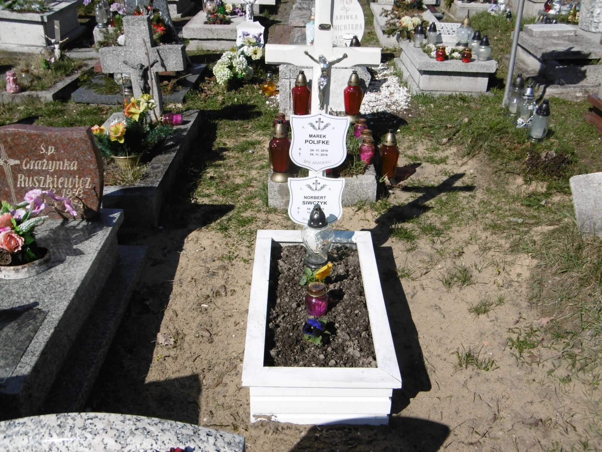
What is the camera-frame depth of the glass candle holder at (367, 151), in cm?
360.8
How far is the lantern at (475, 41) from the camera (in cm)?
556.5
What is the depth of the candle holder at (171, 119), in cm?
396.9
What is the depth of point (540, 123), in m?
4.36
